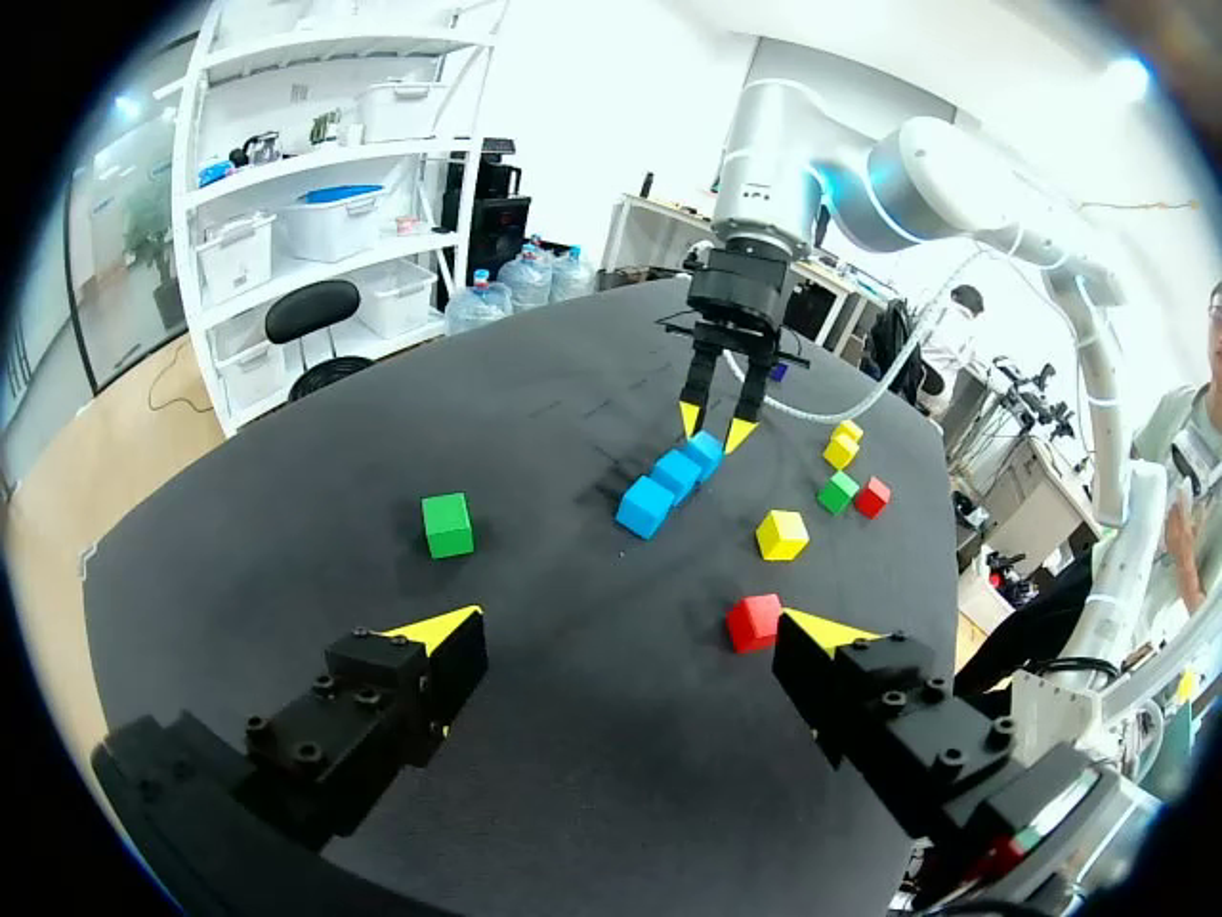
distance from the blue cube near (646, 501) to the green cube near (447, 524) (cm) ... 14.1
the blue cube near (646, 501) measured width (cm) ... 3.3
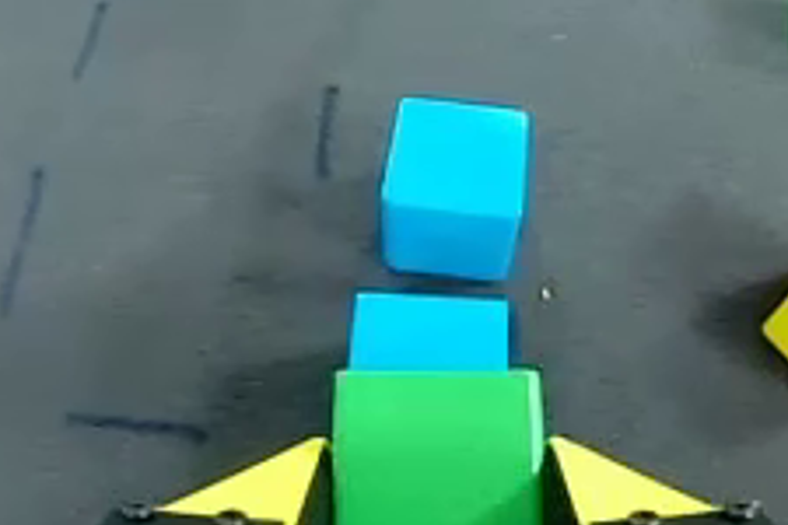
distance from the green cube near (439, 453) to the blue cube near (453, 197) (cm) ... 6.9
